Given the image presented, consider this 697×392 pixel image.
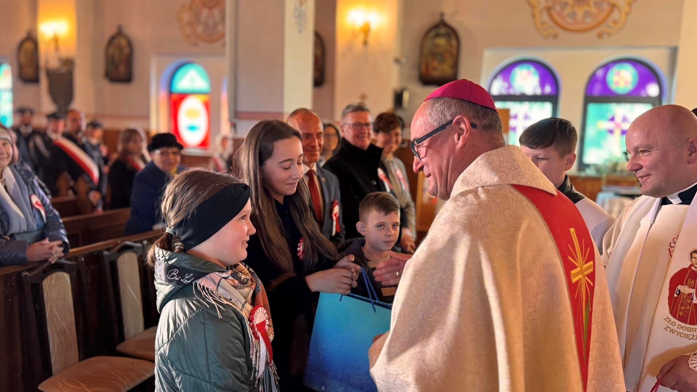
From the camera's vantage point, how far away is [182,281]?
5.40ft

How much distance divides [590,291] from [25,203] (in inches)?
129

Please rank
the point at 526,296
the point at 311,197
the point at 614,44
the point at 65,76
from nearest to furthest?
the point at 526,296, the point at 311,197, the point at 614,44, the point at 65,76

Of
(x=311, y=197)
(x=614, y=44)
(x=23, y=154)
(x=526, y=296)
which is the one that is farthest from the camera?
(x=614, y=44)

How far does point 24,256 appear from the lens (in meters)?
3.04

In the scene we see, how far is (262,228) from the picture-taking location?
2107mm

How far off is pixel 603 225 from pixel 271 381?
163 centimetres

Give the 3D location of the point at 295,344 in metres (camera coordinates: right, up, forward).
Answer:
(-0.22, -0.60, 2.18)

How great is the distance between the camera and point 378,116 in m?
4.86

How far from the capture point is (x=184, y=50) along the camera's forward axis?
11297 mm

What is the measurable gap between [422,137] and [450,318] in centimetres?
54

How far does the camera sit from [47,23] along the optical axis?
11.1m

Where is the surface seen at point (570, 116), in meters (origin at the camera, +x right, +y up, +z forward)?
(4.03, 1.44, 9.82)

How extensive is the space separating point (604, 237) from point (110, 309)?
276cm

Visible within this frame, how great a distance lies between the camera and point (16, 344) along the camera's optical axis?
2.72 m

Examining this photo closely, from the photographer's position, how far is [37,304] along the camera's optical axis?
9.24ft

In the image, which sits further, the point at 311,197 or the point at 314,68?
the point at 314,68

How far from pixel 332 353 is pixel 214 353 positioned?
0.46 m

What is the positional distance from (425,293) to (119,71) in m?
11.8

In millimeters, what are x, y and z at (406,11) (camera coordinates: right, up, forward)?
(1102, 3501, 10274)

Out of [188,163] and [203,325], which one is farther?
[188,163]

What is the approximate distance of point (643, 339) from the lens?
6.66ft
